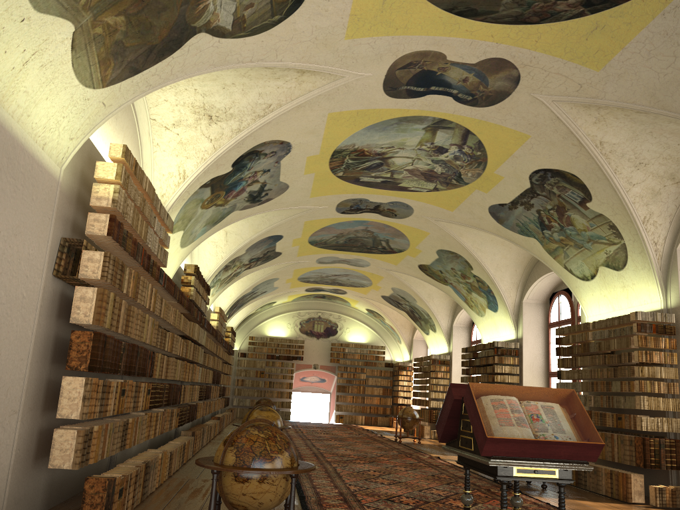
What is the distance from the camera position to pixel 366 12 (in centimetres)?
866

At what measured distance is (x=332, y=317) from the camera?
37422 millimetres

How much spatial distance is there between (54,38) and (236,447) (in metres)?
4.43

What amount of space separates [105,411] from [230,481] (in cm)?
281

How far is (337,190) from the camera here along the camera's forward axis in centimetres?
1671

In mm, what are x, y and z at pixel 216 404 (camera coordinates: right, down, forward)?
(-5216, 5811, 24800)

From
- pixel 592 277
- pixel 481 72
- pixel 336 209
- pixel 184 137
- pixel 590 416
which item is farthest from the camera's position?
pixel 336 209

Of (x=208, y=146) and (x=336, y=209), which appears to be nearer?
(x=208, y=146)

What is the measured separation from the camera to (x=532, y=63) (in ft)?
32.7

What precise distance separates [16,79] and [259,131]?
6.14 metres

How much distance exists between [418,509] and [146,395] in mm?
5046

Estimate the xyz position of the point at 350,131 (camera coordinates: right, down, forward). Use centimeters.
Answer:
(22, -294, 1278)

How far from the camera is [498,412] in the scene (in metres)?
6.22

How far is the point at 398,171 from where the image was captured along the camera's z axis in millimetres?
15328

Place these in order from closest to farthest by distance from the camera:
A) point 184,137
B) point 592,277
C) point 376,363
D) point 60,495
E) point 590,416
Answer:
point 60,495 → point 184,137 → point 590,416 → point 592,277 → point 376,363

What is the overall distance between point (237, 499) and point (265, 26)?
6155mm

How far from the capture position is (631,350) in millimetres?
13784

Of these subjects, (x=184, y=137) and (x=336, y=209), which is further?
(x=336, y=209)

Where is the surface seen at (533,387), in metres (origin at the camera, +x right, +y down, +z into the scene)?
(2.18, 1.36, 6.64)

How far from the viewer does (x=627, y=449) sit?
481 inches

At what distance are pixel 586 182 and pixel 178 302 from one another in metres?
9.35

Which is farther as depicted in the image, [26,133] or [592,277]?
[592,277]

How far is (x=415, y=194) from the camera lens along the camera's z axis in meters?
16.8
